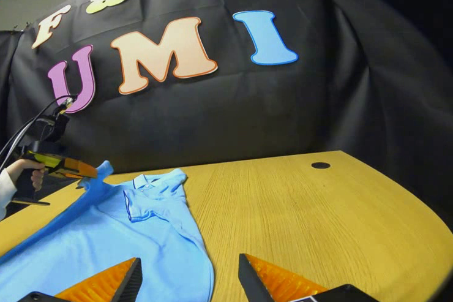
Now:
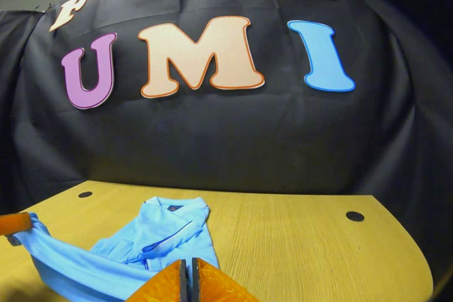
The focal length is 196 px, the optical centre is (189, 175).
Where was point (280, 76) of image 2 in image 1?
[230, 60]
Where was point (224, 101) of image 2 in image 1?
[187, 88]
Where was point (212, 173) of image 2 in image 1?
[187, 150]
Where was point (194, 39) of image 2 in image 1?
[156, 41]
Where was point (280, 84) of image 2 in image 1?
[231, 66]
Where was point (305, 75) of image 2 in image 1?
[251, 55]
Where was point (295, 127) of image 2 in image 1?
[250, 99]
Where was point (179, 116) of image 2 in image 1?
[152, 105]
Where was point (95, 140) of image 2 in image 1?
[85, 137]
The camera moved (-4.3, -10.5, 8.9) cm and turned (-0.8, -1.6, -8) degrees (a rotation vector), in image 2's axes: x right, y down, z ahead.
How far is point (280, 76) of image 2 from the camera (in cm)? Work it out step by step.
Match in image 1: (230, 60)
Lens distortion: too large to triangulate
Depth by eye: about 43.5 cm
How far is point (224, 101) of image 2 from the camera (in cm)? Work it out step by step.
Match in image 1: (187, 88)
Lens distortion: too large to triangulate
Depth by eye: about 50.6 cm
